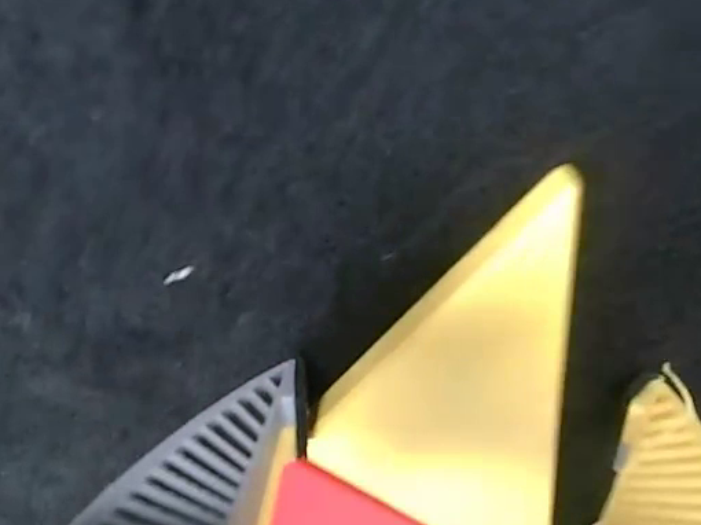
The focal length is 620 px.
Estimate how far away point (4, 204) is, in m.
0.104
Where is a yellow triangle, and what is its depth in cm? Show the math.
Pixel: (440, 423)
Edge pixels: (360, 358), (563, 376)
Size in pixels = √((563 − 360)² + (376 − 358)²) = 204 px
Real size ≈ 3.5 cm
Distance from the camera = focal length × real size / size in pixels = 620 × 3.5 / 204 = 10.6 cm
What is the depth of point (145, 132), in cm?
9.5
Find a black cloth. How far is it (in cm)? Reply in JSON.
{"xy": [305, 133], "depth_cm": 9.3}
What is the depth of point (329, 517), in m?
0.135
